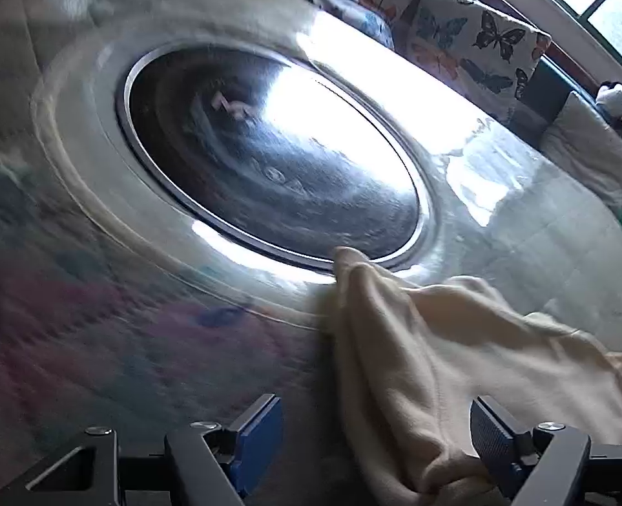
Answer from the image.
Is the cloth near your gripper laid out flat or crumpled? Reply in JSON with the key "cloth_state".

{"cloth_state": "crumpled"}

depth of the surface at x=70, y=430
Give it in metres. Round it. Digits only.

0.13

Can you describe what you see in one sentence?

A crumpled beige cloth lies in front of my open gripper, next to a dark, shiny round panel with a silver rim, with butterfly-patterned fabric in the background.

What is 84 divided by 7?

84 divided by 7 is 12.

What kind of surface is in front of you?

It is a surface with a quilted, multicoloured pattern and a glossy, see-through covering over part of it.

